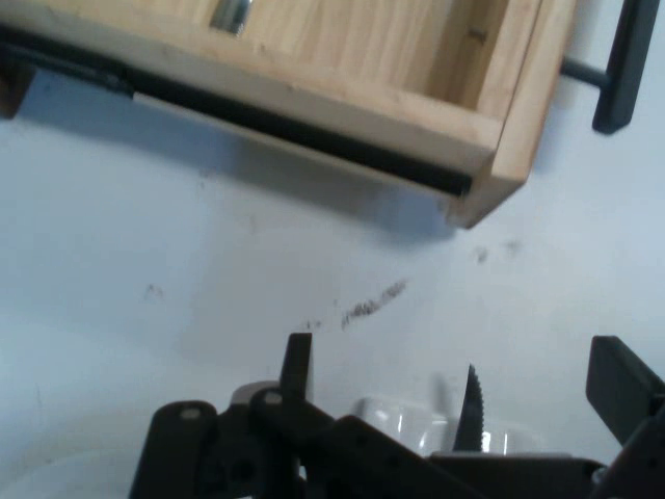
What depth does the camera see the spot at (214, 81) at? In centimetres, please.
30.4 cm
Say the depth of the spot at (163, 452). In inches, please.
4.2 in
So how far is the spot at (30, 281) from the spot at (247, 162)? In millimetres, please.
147 mm
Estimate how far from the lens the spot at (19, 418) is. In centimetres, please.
35.8 cm
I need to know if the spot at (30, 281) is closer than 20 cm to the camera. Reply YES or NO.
NO
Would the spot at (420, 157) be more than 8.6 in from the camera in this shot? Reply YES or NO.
YES
